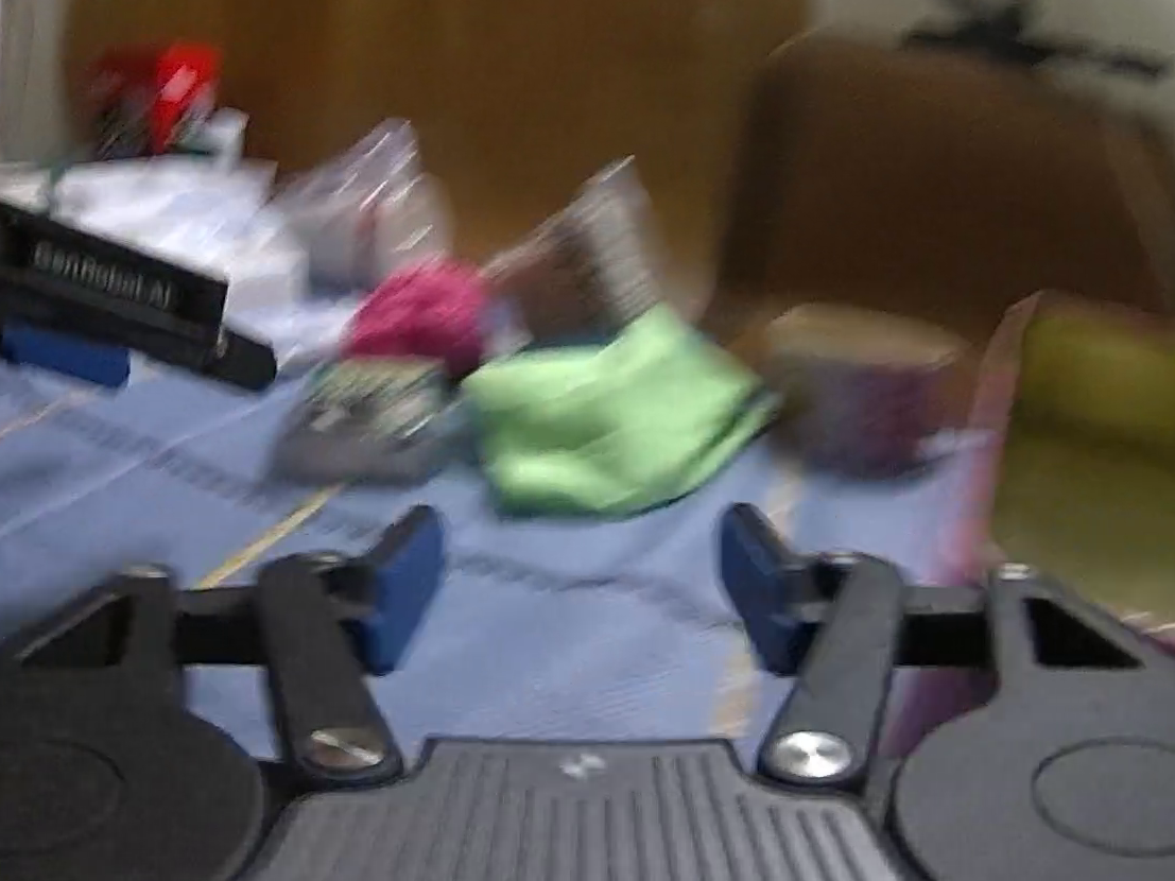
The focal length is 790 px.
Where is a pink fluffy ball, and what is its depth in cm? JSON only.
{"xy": [418, 311], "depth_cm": 33.3}
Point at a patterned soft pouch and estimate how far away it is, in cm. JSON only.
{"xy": [365, 412], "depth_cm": 28.2}
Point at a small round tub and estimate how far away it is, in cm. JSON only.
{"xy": [853, 385], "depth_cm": 26.3}
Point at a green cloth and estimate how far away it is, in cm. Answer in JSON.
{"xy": [609, 422], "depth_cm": 25.6}
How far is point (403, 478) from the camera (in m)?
0.272
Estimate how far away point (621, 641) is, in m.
0.198
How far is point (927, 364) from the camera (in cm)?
26.6
